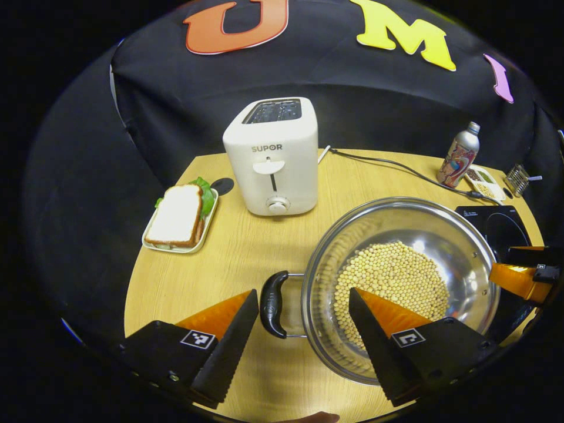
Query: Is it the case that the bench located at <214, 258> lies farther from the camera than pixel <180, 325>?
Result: yes
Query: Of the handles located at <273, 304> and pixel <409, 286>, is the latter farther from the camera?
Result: yes
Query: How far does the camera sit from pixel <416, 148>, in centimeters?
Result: It's about 49.6 cm away.
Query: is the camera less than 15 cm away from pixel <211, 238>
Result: no
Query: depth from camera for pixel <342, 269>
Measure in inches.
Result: Maybe 8.8 in.
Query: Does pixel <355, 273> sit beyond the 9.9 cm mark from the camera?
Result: yes
